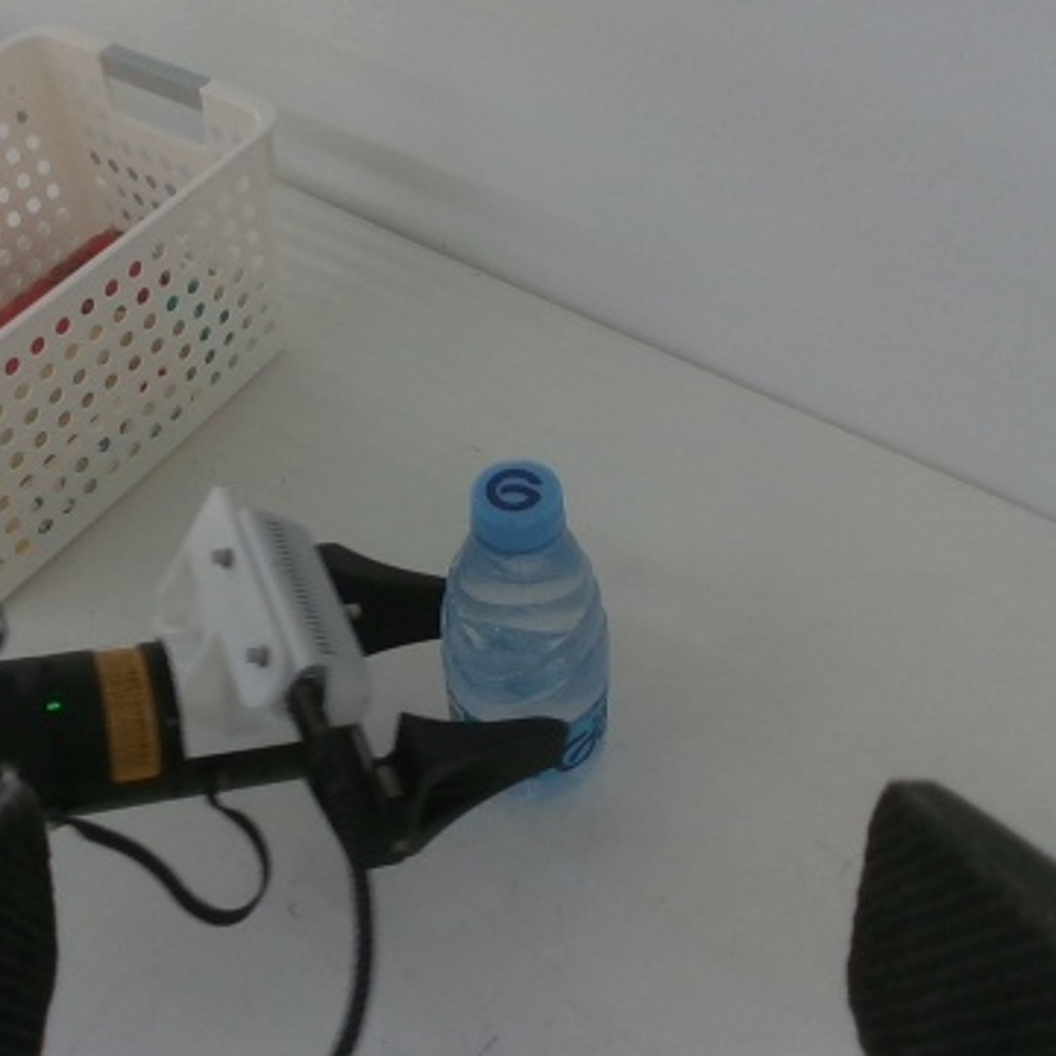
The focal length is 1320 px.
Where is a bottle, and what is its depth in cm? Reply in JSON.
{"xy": [526, 635], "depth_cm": 47.4}
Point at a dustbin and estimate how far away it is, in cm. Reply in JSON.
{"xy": [77, 324], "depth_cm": 59.1}
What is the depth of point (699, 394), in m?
0.69
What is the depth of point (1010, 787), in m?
0.54
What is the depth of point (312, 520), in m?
0.66
